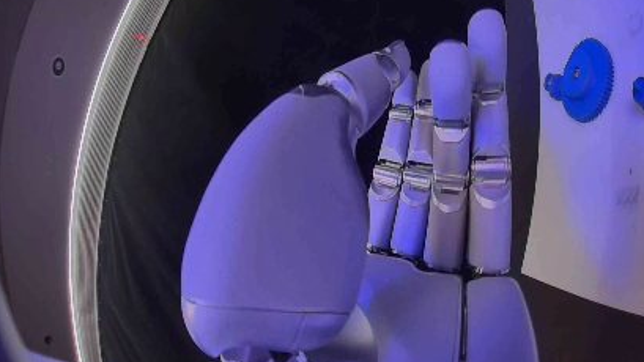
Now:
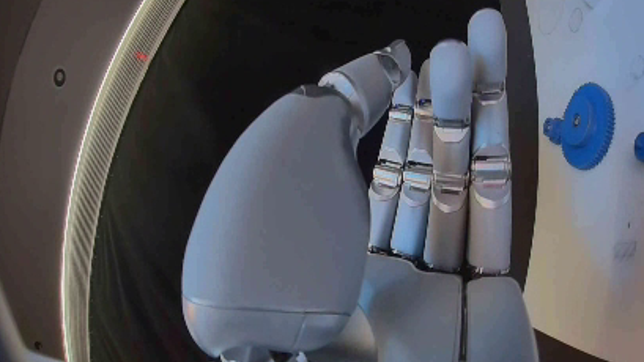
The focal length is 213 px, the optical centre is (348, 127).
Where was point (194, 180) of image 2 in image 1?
[197, 155]
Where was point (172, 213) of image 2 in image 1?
[176, 190]
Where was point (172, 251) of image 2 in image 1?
[177, 228]
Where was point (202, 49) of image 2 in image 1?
[201, 25]
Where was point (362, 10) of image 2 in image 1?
out of view
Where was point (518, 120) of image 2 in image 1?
[520, 82]
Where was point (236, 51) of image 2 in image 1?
[236, 24]
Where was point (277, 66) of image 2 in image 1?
[278, 37]
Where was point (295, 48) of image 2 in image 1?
[295, 18]
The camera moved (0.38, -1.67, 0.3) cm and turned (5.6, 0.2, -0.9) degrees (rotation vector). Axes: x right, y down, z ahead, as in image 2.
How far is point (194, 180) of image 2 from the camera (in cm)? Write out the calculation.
Match in image 1: (197, 155)
Lens distortion: too large to triangulate
Estimated depth ≈ 70.0 cm
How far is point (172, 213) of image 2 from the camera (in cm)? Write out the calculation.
Match in image 1: (176, 190)
Lens distortion: too large to triangulate
Estimated depth ≈ 67.6 cm
